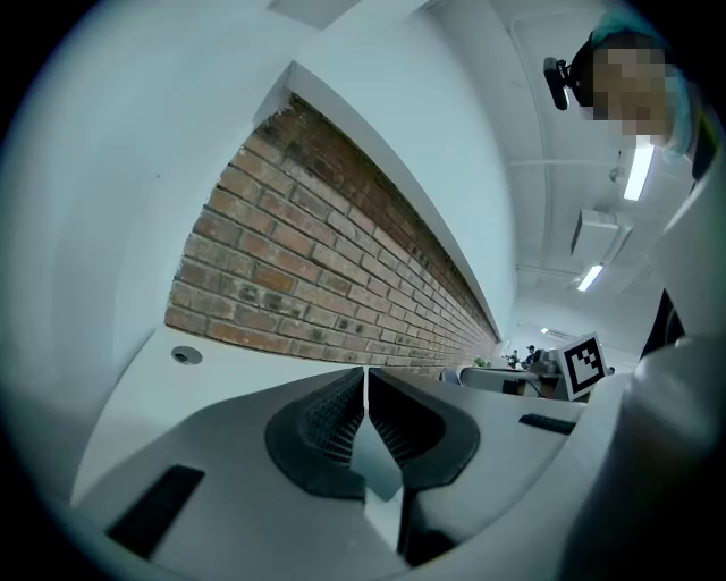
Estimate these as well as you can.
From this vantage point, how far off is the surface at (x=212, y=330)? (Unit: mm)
347 mm
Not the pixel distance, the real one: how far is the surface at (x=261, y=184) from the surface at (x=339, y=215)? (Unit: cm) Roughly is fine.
24 cm
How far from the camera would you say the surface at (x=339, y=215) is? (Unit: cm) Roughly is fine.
51 cm
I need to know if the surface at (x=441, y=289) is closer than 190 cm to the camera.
yes
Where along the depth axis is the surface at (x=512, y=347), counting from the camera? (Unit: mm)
4024 mm
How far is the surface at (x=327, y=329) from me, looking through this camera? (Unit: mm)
562 mm
